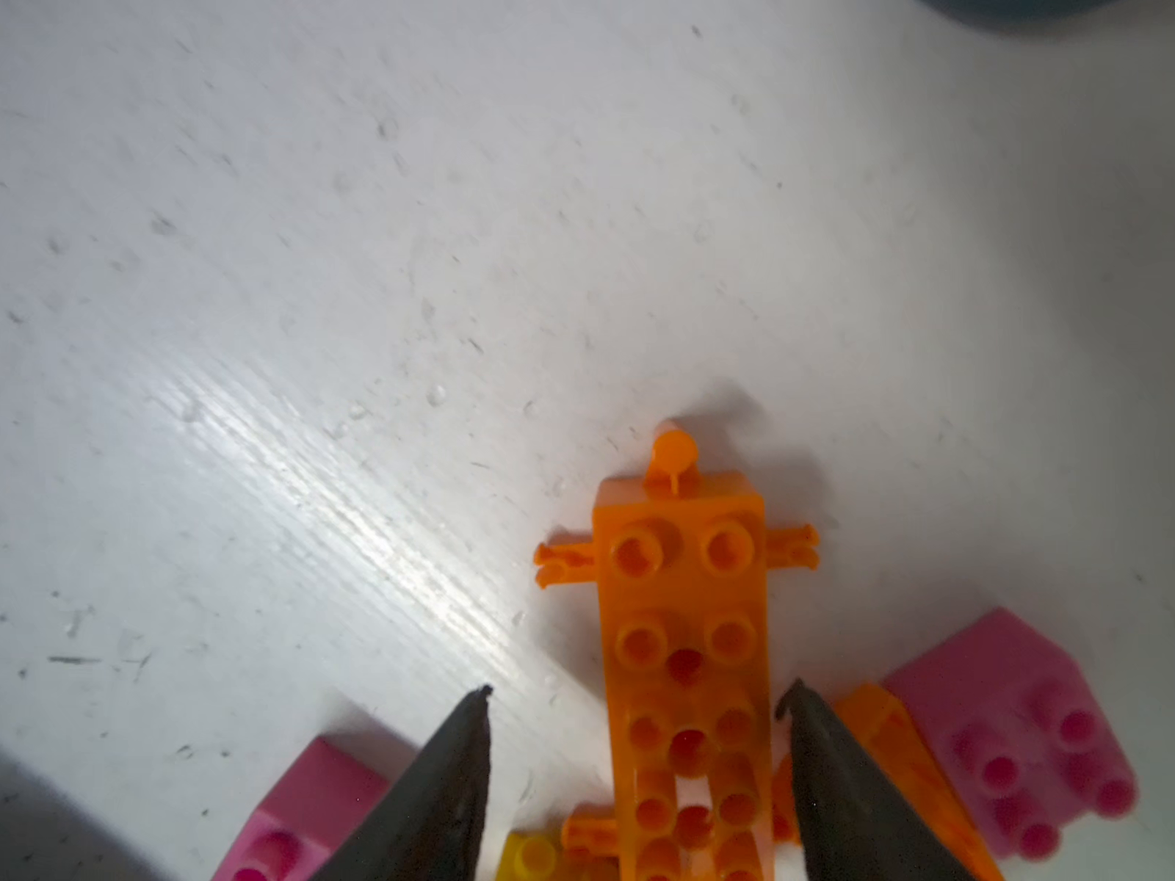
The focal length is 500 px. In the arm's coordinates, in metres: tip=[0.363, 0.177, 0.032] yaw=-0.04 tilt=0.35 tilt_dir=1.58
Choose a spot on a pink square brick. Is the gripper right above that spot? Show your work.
Pink square brick: pixel (1010, 732)
Where the gripper would land: (637, 706)
Offset right in the picture ≈ 0.073 m
Offset up in the picture ≈ -0.006 m
Picture right, in the arm's axes = (cos(yaw), sin(yaw)) = (cos(-0.04), sin(-0.04)) = (0.999, -0.040)
Picture up, in the arm's axes = (-sin(yaw), cos(yaw)) = (0.040, 0.999)
Move = offset right × picture right + offset up × picture up = 0.073 × (0.999, -0.040) + (-0.006) × (0.040, 0.999) = (0.073, -0.009) m
Target = tip + move = (0.363, 0.177) + (0.073, -0.009) = (0.436, 0.168) m
Length of the move = √(0.073² + (-0.009)²) = 0.074 m
Lined up (within 0.02 m)? 0.074 ≥ 0.02, so no
